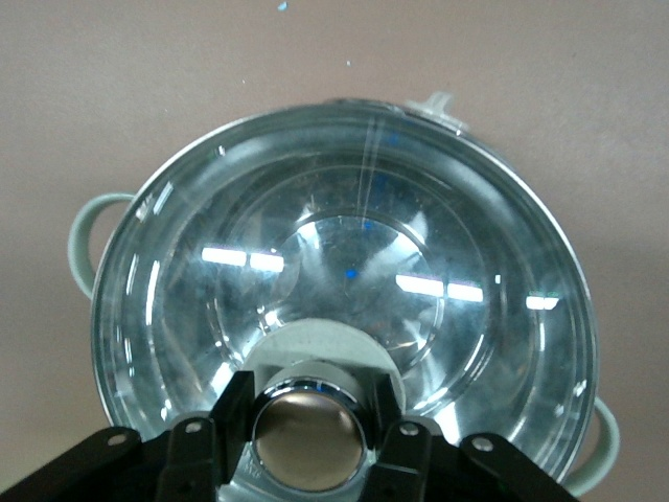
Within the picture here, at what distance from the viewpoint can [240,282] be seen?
0.849 ft

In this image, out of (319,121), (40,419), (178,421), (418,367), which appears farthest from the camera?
(40,419)

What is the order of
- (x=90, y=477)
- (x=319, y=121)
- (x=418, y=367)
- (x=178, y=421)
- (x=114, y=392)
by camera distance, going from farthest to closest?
(x=418, y=367) → (x=114, y=392) → (x=319, y=121) → (x=178, y=421) → (x=90, y=477)

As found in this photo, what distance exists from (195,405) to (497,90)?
287mm

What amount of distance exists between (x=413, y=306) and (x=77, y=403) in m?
0.340

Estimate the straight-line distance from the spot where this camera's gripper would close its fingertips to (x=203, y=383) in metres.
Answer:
0.107

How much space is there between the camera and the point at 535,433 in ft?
0.716

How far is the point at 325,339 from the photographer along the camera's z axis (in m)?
0.174

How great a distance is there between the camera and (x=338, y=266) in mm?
270

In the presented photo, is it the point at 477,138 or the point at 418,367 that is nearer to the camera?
the point at 418,367

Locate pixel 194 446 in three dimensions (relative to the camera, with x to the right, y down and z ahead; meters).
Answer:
(-0.038, 0.050, 0.106)

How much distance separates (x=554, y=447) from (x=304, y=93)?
0.274m

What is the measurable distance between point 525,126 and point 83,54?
1.120 feet

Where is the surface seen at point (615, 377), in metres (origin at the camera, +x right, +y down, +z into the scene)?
(0.218, 0.096, 0.316)

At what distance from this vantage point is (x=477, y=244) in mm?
230

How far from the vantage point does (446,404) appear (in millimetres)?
248

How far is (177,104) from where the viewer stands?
31.4 centimetres

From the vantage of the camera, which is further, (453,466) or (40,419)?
(40,419)

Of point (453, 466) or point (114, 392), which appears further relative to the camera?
point (114, 392)

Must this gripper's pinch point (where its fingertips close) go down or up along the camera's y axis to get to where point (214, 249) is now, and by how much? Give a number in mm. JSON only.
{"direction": "up", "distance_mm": 66}

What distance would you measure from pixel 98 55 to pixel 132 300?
0.217m

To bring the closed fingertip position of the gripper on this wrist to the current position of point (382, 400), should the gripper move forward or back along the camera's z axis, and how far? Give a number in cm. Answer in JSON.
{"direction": "back", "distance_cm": 2.7}

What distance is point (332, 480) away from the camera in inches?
5.72

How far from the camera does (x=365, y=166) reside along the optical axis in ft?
0.731

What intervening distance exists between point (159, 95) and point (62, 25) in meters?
0.092

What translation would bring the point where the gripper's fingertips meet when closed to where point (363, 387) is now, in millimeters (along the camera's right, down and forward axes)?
(21, -9, 0)

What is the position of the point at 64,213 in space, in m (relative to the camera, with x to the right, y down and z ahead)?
(-0.236, -0.036, 0.346)
